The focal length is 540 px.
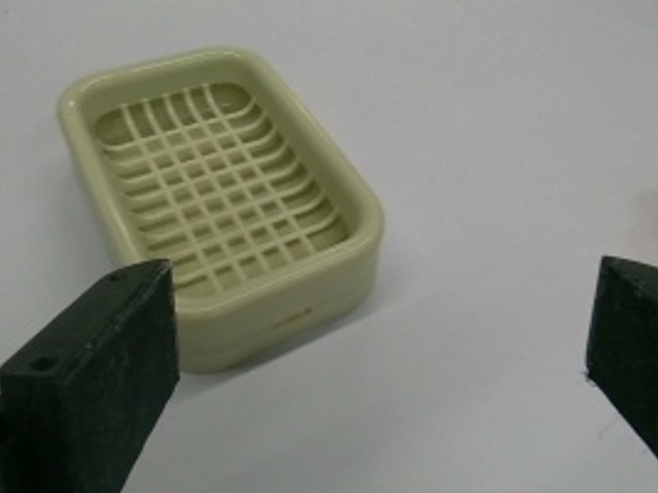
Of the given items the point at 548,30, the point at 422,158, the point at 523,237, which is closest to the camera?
the point at 523,237

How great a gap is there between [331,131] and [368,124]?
0.063 feet

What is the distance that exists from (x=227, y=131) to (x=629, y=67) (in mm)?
240

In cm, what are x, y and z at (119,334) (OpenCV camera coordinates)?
(-3.0, 1.2, 7.5)

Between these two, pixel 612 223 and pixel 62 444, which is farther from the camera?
pixel 612 223

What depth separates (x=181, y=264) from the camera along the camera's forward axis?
0.585 ft

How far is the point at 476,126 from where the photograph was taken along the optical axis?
0.26m

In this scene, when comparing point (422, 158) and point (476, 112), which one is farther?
point (476, 112)

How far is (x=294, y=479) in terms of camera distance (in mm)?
155

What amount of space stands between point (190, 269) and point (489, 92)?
0.19 m

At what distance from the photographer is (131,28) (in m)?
0.28

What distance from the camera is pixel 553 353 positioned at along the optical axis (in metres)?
0.19

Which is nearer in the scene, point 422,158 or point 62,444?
point 62,444

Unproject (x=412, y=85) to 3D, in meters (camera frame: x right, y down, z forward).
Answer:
(0.043, -0.083, 0.278)

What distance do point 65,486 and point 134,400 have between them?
0.02 m

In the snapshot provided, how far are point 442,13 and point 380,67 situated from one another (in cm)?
7.5

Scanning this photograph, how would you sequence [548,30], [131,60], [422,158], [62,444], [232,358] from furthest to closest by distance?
1. [548,30]
2. [131,60]
3. [422,158]
4. [232,358]
5. [62,444]

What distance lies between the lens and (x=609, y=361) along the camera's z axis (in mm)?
89

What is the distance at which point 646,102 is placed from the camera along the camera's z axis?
0.29m

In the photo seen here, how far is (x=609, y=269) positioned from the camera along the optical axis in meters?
0.09

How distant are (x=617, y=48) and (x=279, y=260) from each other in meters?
0.27

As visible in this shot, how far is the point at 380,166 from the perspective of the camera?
23.9 cm

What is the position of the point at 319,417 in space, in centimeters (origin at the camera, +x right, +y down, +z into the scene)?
(-0.3, 5.4, 16.7)
